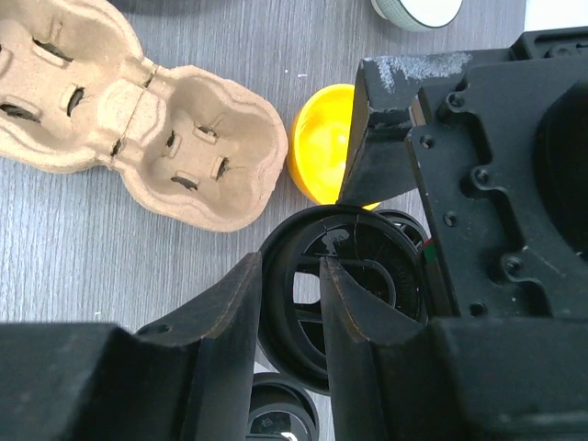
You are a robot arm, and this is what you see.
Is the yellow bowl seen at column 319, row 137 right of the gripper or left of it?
Right.

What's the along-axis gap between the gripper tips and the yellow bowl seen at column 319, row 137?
~7.4 in.

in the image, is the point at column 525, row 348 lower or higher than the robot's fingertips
Lower.

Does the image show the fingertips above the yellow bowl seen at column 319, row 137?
No.

